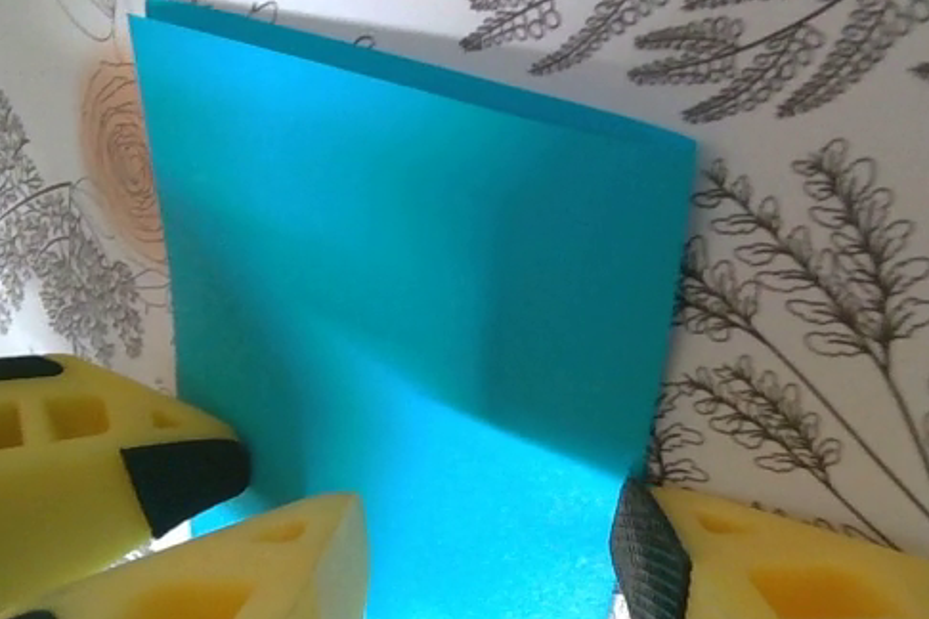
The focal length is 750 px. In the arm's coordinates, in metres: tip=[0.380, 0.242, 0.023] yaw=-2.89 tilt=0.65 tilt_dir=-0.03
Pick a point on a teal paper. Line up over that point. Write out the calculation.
Teal paper: at (423, 256)
Going straight down, the gripper lands at: (543, 487)
Offset right in the image ≈ -0.017 m
Offset up in the image ≈ 0.030 m
Image right, in the arm's axes = (cos(yaw), sin(yaw)) = (cos(-2.89), sin(-2.89)) = (-0.969, -0.249)
Image up, in the arm's axes = (-sin(yaw), cos(yaw)) = (0.249, -0.969)
Move = offset right × image right + offset up × image up = -0.017 × (-0.969, -0.249) + 0.030 × (0.249, -0.969) = (0.024, -0.025) m
New position = tip + move = (0.380, 0.242) + (0.024, -0.025) = (0.404, 0.217) m
Length of the move = √(0.024² + (-0.025)²) = 0.035 m
Lined up before moving (within 0.02 m)? 0.035 ≥ 0.02, so no
